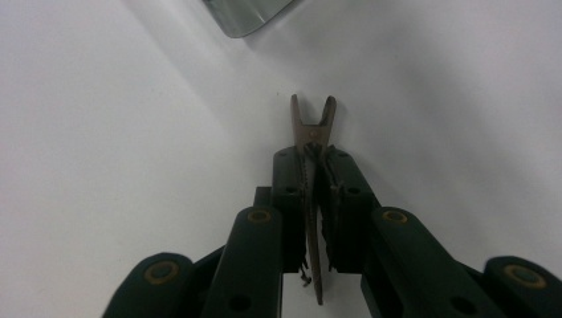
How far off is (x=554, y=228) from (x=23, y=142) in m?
0.214

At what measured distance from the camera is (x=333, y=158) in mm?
89

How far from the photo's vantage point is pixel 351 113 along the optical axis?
0.110m

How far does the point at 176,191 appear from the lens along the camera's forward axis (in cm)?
11.3

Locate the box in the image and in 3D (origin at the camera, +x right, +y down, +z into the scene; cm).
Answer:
[245,16], at (-1.2, -5.1, 10.3)

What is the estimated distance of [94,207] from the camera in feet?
0.373

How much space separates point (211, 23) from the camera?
0.105 m

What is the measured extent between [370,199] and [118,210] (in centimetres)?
9.7

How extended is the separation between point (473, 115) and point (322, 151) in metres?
0.066

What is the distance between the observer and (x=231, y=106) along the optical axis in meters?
0.109

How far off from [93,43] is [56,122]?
0.110 ft

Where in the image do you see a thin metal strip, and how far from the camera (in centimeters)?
(313,133), 9.2 centimeters

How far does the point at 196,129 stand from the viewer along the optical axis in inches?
4.32

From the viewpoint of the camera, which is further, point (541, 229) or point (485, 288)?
point (541, 229)

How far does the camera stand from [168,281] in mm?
55

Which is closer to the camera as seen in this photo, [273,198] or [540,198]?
[273,198]

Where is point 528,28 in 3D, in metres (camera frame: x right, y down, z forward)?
(0.092, -0.048, 0.106)

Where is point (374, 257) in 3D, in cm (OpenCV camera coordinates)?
(2.3, 2.4, 7.1)

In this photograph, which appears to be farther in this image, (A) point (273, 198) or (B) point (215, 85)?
(B) point (215, 85)
